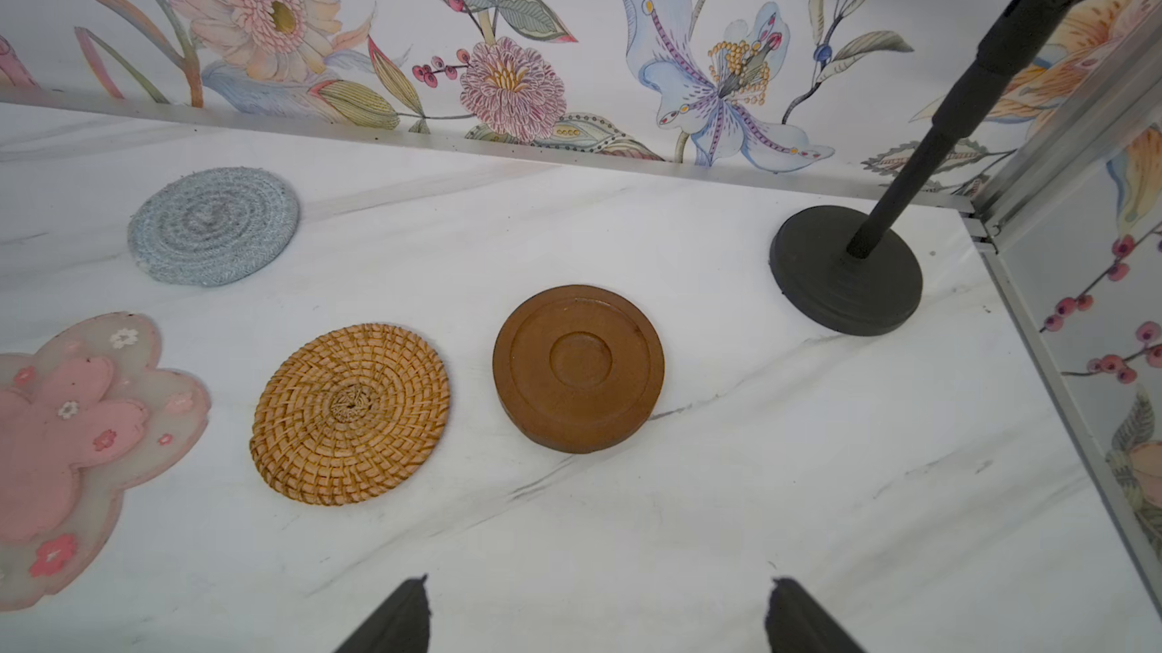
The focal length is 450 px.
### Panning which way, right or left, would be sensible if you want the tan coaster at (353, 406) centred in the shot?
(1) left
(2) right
1

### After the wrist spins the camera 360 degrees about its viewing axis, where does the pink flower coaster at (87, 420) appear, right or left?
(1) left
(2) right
1

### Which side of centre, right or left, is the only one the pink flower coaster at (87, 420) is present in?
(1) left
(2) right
1

